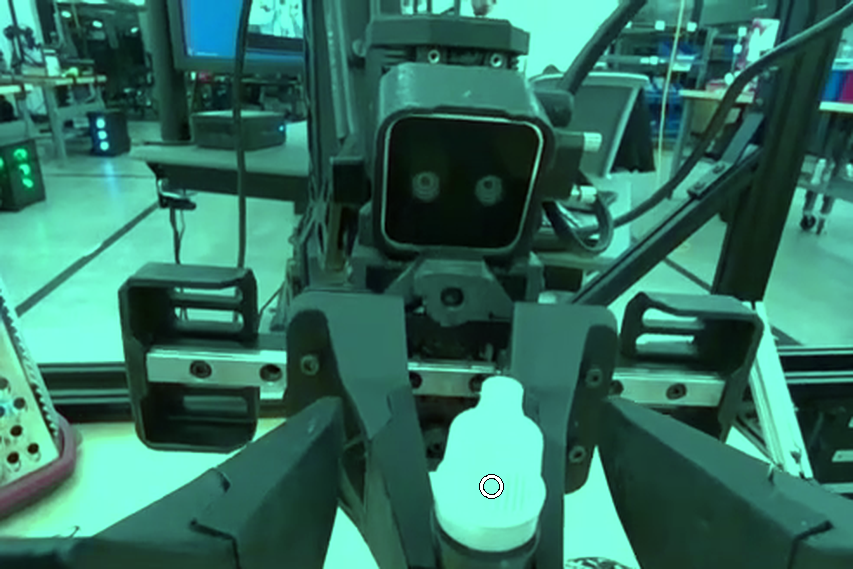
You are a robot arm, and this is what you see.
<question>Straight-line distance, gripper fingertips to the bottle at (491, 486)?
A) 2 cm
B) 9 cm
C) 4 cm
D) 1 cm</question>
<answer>A</answer>
